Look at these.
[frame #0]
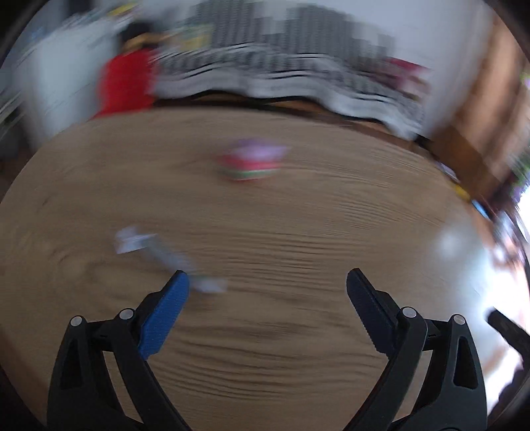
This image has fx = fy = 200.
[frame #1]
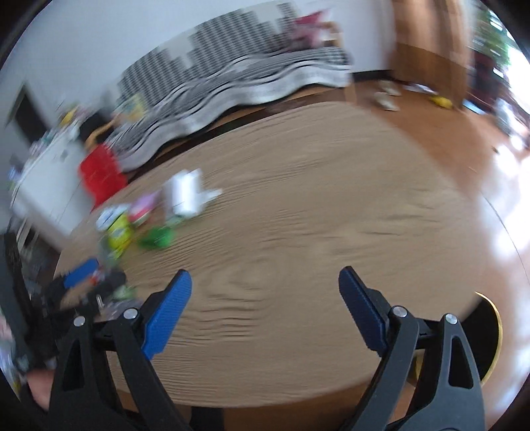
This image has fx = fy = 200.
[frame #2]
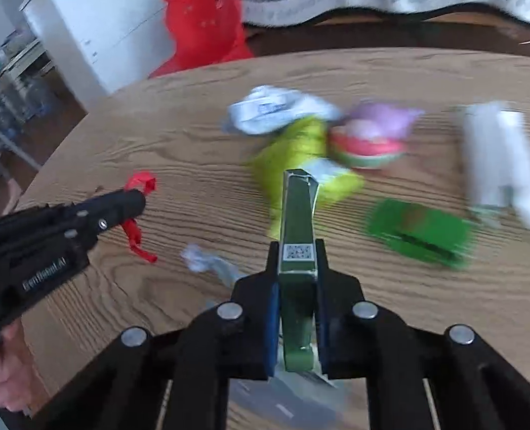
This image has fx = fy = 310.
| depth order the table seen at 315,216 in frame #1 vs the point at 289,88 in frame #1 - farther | The point at 289,88 in frame #1 |
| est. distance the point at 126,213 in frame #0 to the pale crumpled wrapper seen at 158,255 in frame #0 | 8 cm |
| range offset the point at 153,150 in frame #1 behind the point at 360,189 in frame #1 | 72 cm |
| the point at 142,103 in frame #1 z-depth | 116 cm |
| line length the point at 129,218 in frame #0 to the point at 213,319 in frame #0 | 15 cm |
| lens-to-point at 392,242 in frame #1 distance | 20 cm |
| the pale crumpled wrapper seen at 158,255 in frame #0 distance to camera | 18 cm |
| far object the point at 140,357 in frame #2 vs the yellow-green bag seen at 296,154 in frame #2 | The yellow-green bag seen at 296,154 in frame #2 |
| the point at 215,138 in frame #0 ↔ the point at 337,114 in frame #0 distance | 77 cm |
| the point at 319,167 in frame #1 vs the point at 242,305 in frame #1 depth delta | 9 cm |
